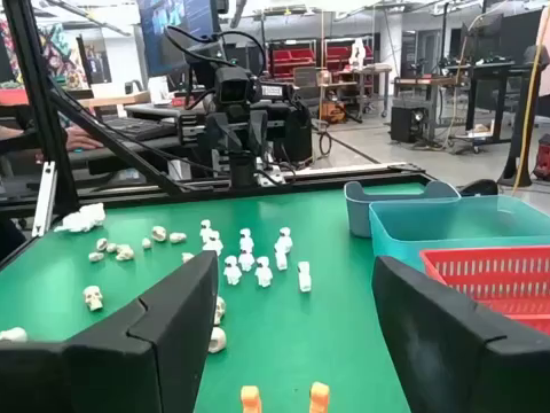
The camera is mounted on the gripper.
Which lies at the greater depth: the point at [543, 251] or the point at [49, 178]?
point at [49, 178]

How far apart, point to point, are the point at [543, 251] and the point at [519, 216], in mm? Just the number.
93

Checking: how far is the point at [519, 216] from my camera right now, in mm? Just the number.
455

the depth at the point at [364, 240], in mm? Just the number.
562

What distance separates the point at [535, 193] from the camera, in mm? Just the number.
2789

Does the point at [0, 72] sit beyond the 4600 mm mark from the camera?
No.

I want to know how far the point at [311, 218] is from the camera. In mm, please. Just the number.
633

